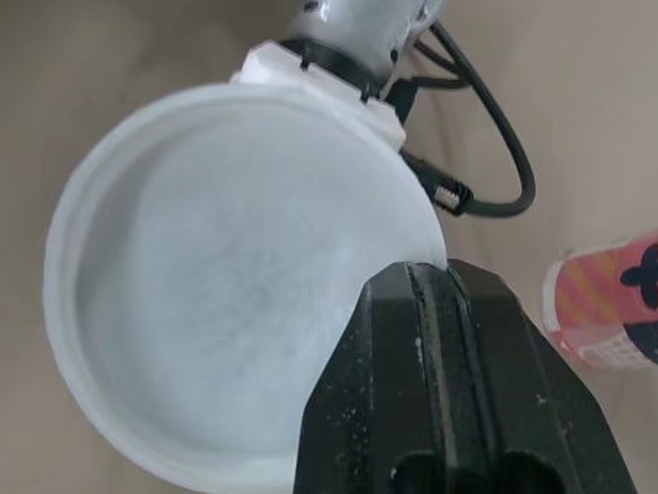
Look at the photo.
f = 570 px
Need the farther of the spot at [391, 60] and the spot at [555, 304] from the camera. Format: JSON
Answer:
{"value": "spot at [555, 304]"}
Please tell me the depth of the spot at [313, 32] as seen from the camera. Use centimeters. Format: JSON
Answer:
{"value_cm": 21.5}
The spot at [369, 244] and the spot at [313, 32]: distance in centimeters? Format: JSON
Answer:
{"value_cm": 13.9}
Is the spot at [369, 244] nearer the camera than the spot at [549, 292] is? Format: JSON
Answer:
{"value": true}
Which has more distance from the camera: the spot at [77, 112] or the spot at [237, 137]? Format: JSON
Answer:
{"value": "spot at [77, 112]"}
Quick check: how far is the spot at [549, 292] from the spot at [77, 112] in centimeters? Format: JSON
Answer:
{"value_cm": 24.3}
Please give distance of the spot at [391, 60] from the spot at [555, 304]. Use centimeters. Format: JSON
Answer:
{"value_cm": 15.8}
